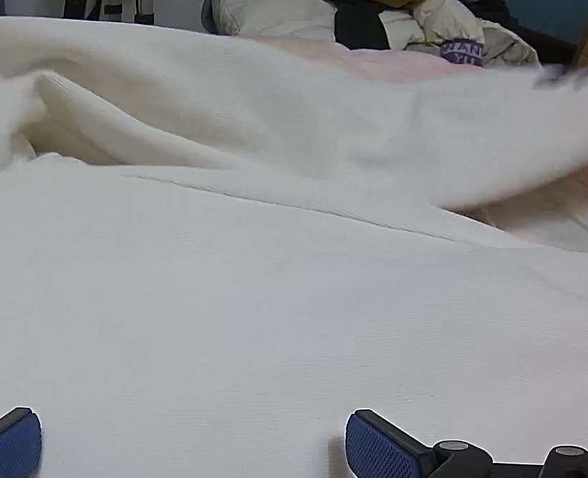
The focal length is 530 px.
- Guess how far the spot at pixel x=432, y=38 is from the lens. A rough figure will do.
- approx. 1.2 m
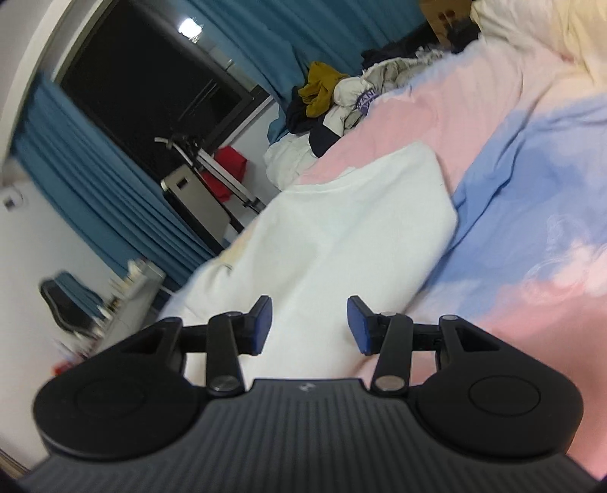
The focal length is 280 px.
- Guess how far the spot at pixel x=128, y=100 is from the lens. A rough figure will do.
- approx. 1.6 m
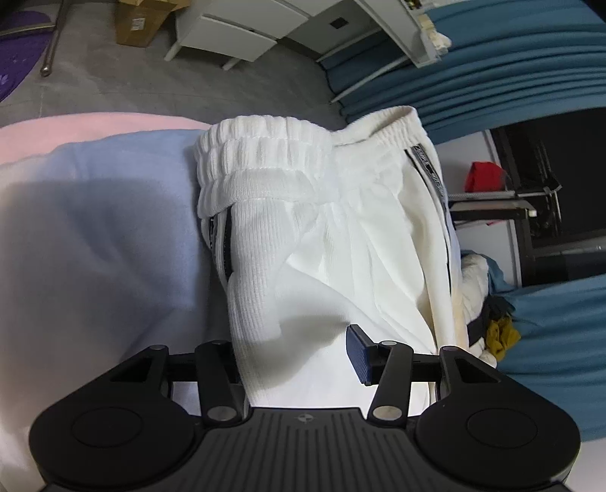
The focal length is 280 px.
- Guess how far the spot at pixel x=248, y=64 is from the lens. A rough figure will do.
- approx. 1.2 m
